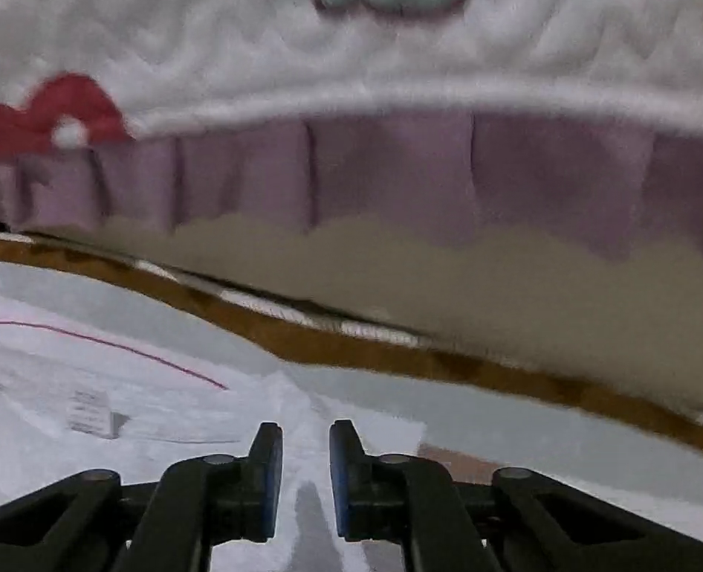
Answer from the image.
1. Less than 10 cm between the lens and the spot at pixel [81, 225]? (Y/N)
N
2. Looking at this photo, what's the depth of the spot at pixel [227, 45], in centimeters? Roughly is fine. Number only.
18
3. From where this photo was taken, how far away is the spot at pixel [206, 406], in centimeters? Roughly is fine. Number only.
23
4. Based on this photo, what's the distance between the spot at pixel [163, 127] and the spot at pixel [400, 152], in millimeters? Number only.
99
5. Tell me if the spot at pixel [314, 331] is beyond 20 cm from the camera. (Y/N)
Y
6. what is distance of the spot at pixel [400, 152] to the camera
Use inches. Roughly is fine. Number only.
7
